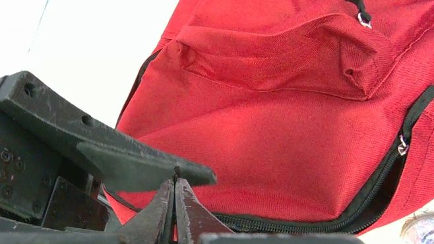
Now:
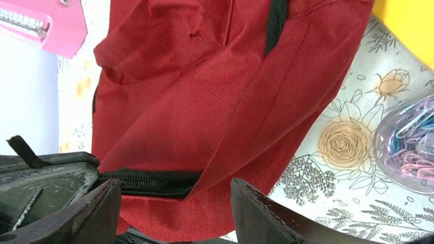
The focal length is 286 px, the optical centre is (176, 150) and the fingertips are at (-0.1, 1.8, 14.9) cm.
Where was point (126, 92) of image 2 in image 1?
[188, 80]
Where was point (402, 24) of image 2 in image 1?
out of view
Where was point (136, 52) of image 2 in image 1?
[259, 58]
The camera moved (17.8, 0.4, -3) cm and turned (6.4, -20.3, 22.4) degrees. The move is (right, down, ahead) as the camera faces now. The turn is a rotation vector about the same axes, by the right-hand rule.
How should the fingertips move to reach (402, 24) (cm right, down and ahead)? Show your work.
Match in image 1: out of view, so can't triangulate
Estimated depth ≈ 17.9 cm
Right of the camera ≈ 14.3 cm
Down from the camera ≈ -8.0 cm
From the fingertips = (right, down, depth) − fingertips = (14.3, -8.0, 17.9) − (-0.1, 1.8, 14.9) = (14.4, -9.8, 3.0) cm
Is that point where the fingertips would close? no
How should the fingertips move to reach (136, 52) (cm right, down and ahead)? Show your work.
Match in image 1: (259, 58)
Lens distortion: small
With the camera's turn undone = (259, 58) rotated by (-6.4, 20.3, -22.4) degrees = (334, 32)
Shift in x = 334 − 136 = 198 px
Pixels from centre = 334 − 176 = 158 px
Depth = (focal length × move right − pixels from centre × move ahead) / shift = (286 × 17.8 − 158 × (-3)) / 198 = (5090.8 − (-474)) / 198 = 5564.8 / 198 = 28.1 cm
Right of the camera = (x − centre x) × depth / focal length = (136 − 176) × 28.1 / 286 = -3.9 cm
Down from the camera = (y − centre y) × depth / focal length = (52 − 150) × 28.1 / 286 = -9.6 cm
From the fingertips = (right, down, depth) − fingertips = (-3.9, -9.6, 28.1) − (-0.1, 1.8, 14.9) = (-3.8, -11.4, 13.2) cm
Is that point where the fingertips would close? no
